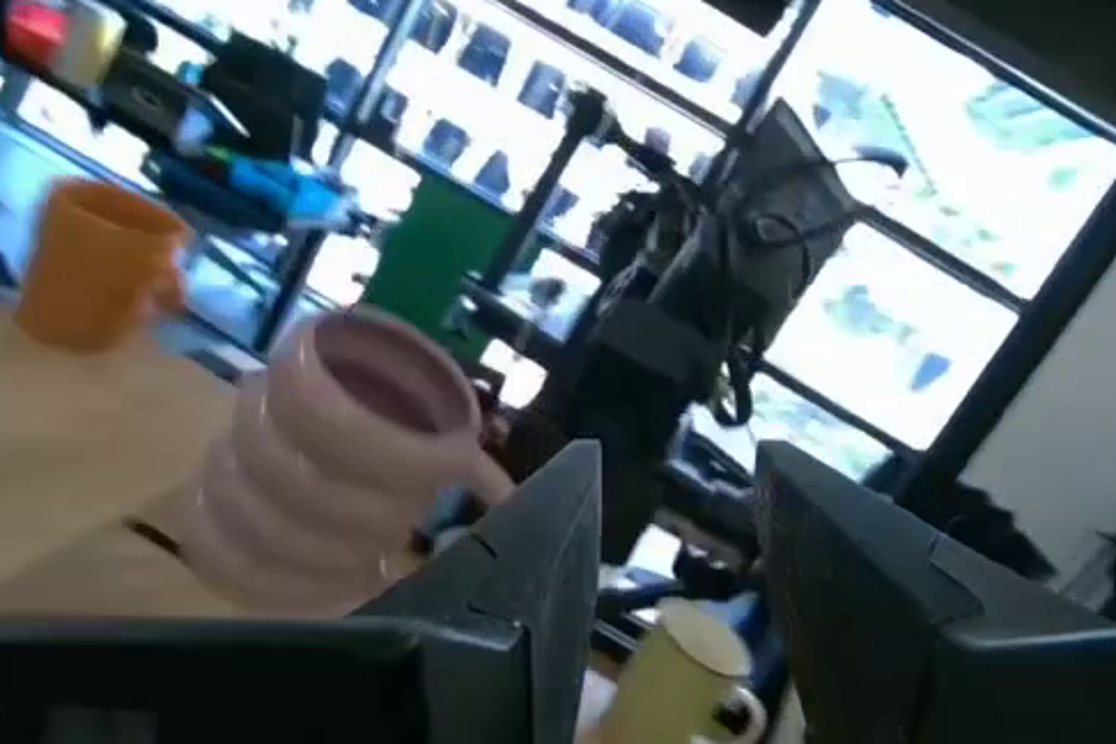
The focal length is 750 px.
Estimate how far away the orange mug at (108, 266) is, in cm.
53.4
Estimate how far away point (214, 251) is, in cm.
317.0
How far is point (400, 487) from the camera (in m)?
0.29
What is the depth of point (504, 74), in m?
3.54
